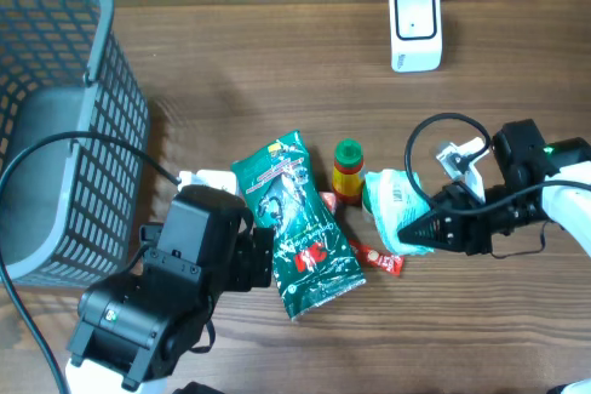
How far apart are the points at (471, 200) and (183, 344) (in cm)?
37.2
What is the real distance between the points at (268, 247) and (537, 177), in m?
0.306
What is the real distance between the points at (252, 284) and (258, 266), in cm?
2.3
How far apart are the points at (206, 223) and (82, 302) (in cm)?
11.3
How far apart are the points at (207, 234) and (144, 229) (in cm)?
16.8
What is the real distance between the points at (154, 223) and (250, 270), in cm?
11.5
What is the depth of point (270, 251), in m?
0.618
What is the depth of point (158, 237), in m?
0.582
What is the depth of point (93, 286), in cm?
44.4
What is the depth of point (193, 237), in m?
0.457
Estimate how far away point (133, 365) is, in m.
0.411
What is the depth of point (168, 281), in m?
0.469
